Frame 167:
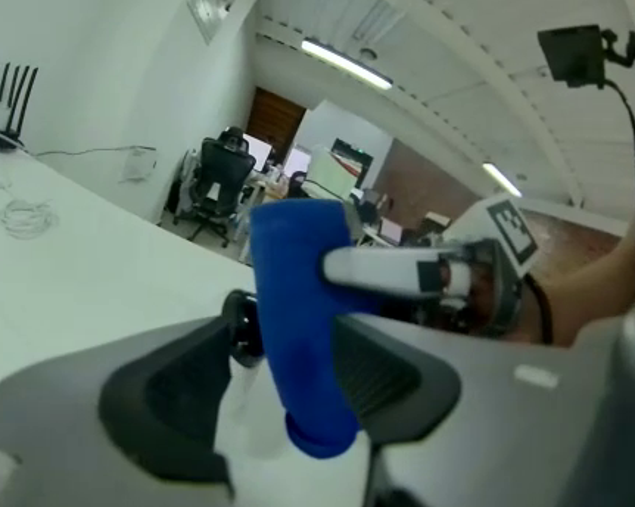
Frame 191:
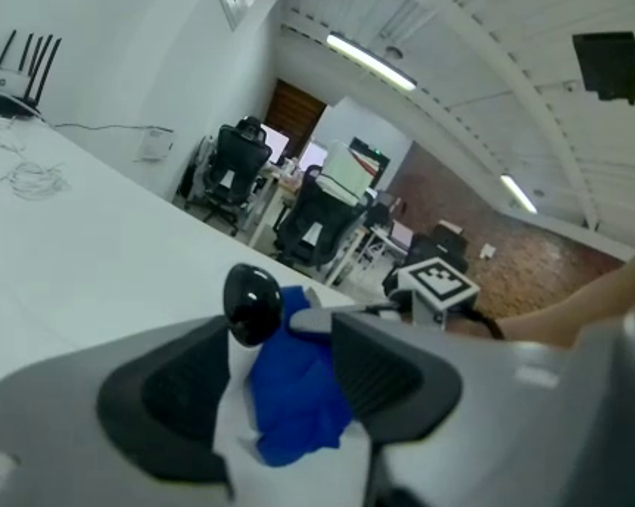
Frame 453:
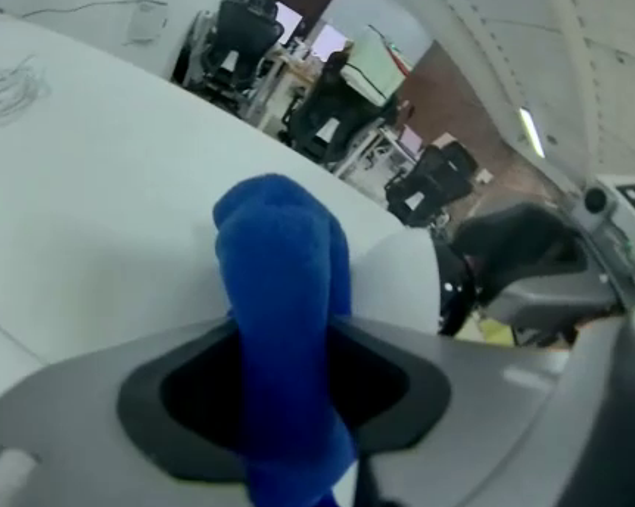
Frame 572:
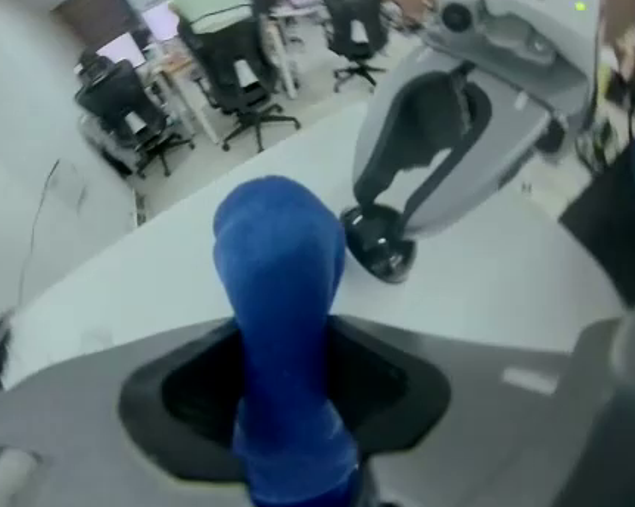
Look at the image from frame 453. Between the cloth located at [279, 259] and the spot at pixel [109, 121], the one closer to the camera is the cloth located at [279, 259].
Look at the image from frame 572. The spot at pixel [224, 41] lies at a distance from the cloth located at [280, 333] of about 54.3 inches.
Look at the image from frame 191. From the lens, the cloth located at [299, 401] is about 6.9 inches away.
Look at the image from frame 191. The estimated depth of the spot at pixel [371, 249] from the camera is 104.4 inches.
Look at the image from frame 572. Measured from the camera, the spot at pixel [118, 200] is 40.9 inches away.
